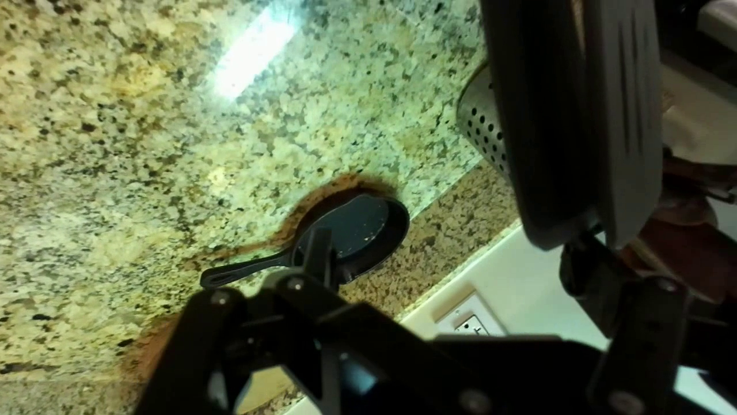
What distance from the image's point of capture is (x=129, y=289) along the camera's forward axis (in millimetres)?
452

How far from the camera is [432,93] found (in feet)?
1.47

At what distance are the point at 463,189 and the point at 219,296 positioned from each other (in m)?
0.49

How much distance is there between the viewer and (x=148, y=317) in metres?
0.50

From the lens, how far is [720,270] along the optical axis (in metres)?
0.28

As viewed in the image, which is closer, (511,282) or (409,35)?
(409,35)

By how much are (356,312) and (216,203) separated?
363 mm

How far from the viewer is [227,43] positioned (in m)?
0.32

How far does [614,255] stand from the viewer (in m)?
0.14

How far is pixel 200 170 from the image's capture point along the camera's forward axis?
38.8cm

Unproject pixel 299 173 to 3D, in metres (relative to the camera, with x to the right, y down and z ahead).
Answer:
(-0.076, -0.037, 0.444)

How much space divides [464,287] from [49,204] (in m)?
0.44

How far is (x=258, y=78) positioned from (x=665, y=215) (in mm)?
330

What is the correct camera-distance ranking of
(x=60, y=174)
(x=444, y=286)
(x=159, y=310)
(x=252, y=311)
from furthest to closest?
(x=444, y=286) > (x=159, y=310) > (x=60, y=174) > (x=252, y=311)

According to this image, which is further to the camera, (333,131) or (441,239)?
(441,239)

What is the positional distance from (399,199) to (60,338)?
1.362 ft

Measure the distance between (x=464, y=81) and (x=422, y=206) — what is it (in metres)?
0.19

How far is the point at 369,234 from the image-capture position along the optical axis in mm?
569

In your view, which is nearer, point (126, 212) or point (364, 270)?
point (126, 212)

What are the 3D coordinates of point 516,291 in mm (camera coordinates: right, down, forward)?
(174, 99, 508)

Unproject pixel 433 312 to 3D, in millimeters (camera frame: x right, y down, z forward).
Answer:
(81, 136, 554)

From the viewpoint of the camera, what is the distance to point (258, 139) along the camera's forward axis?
391mm

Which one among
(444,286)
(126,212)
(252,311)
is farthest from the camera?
(444,286)
